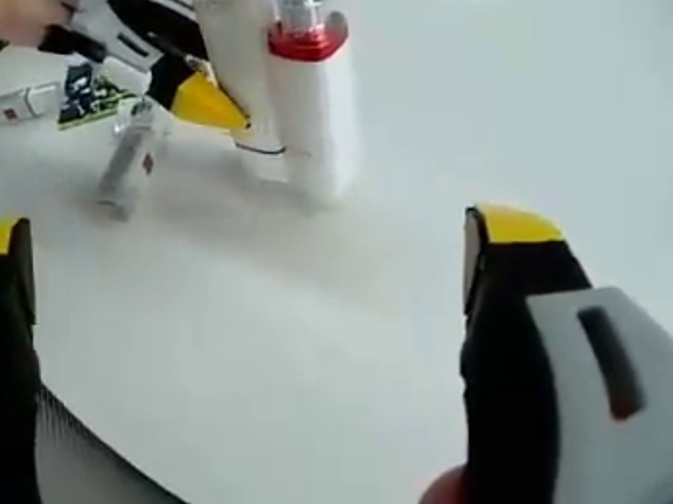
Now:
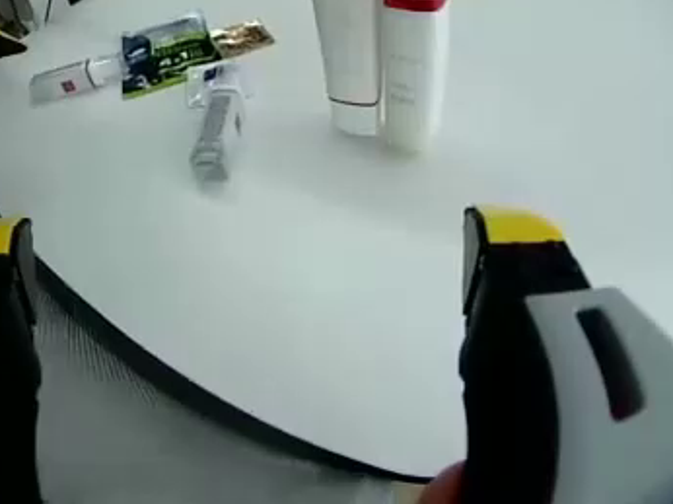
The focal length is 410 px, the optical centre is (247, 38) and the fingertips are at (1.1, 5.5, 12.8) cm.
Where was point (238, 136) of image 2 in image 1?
[146, 177]
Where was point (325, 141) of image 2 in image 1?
[239, 186]
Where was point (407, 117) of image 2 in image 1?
[310, 170]
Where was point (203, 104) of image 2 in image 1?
[119, 140]
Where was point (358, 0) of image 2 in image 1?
[247, 45]
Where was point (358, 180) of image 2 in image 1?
[270, 231]
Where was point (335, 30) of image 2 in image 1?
[227, 75]
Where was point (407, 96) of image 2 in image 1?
[304, 148]
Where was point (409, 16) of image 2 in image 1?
[293, 65]
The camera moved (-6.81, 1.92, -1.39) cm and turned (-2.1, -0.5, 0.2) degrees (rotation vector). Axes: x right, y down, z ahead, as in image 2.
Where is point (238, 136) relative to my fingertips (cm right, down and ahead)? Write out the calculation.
In image 1: (146, 177)
Lens distortion: small
With the camera's turn undone = (146, 177) rotated by (2.1, 0.5, -0.2) degrees = (151, 161)
Shift in x = 151 − 238 = -87 px
Pixels from centre = 151 − 247 = -96 px
Depth = (focal length × move right − pixels from centre × move ahead) / shift = (410 × (-6.81) − (-96) × (-1.39)) / (-87) = (-2792.1 − 133.44) / (-87) = -2925.54 / (-87) = 33.6 cm
Right of the camera ≈ -0.8 cm
Down from the camera ≈ 8.3 cm
From the fingertips = (right, down, depth) − fingertips = (-0.8, 8.3, 33.6) − (1.1, 5.5, 12.8) = (-1.9, 2.8, 20.8) cm
Between the fingers? no
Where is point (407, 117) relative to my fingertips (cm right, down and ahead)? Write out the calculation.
In image 1: (310, 170)
Lens distortion: too large to triangulate
Depth by eye ≈ 26.2 cm
Right of the camera ≈ 10.9 cm
Down from the camera ≈ 5.5 cm
From the fingertips = (right, down, depth) − fingertips = (10.9, 5.5, 26.2) − (1.1, 5.5, 12.8) = (9.8, 0.0, 13.4) cm
Between the fingers? no
